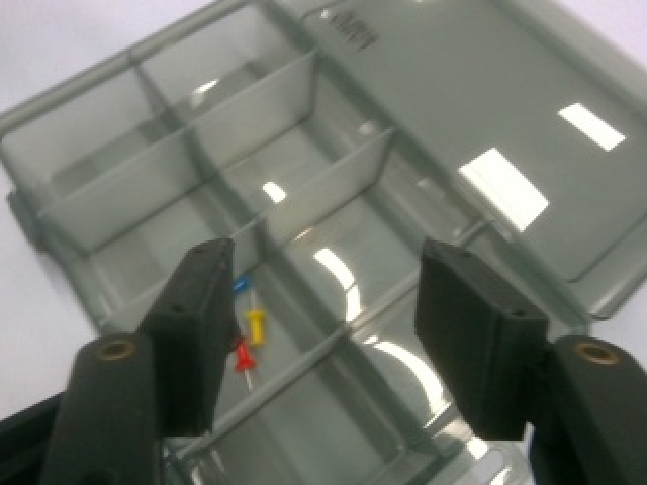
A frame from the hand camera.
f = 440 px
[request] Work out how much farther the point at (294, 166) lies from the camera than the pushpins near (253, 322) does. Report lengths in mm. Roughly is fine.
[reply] 32 mm
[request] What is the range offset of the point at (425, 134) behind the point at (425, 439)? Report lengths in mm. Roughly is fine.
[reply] 54 mm
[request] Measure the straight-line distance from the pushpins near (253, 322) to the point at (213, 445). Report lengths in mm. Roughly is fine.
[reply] 48 mm
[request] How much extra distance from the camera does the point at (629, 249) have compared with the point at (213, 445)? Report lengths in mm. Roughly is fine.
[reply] 42 mm
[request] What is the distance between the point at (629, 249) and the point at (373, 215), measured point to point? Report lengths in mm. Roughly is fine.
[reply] 114 mm
